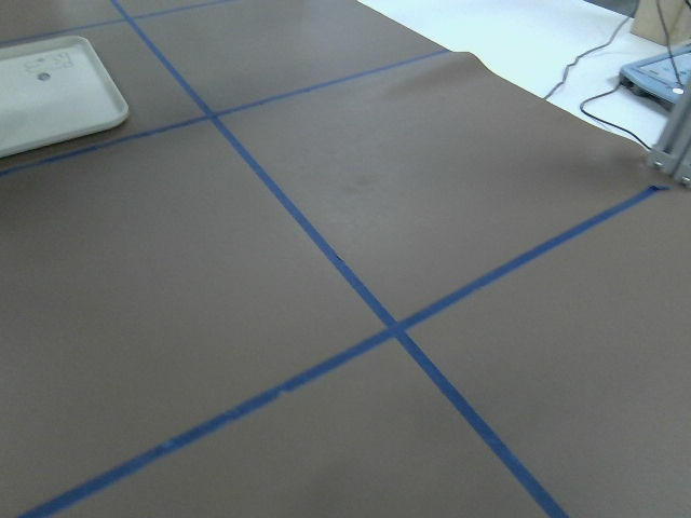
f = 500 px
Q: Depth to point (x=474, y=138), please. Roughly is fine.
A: 60 cm
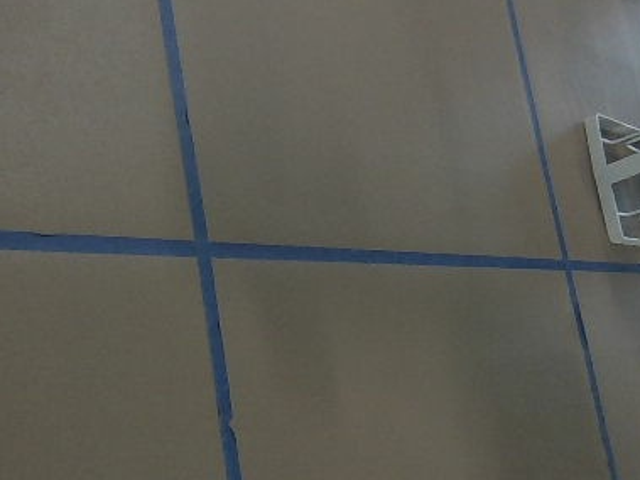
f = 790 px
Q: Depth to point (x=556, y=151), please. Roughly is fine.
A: 77 cm
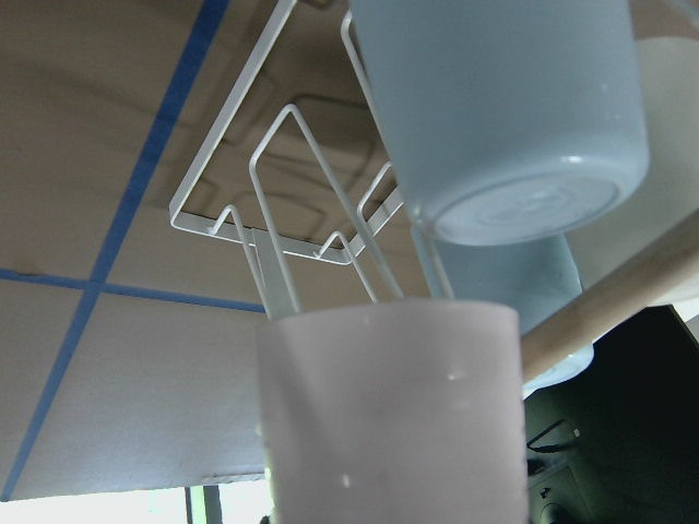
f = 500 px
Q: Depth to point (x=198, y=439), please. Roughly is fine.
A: 56 cm
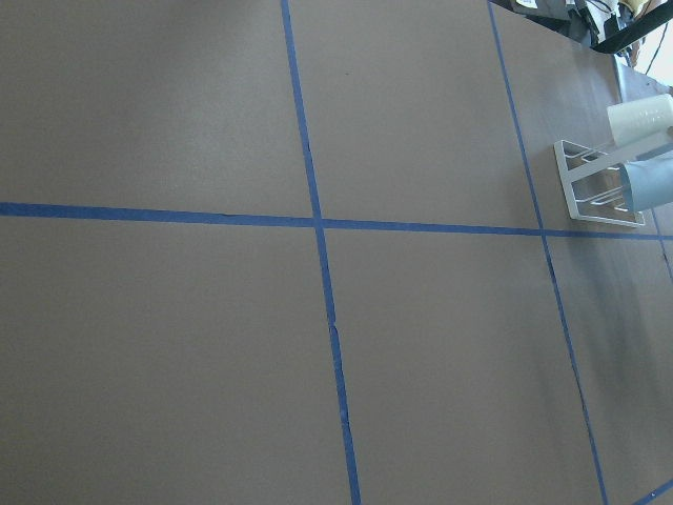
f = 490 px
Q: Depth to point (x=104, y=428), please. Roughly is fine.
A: 34 cm
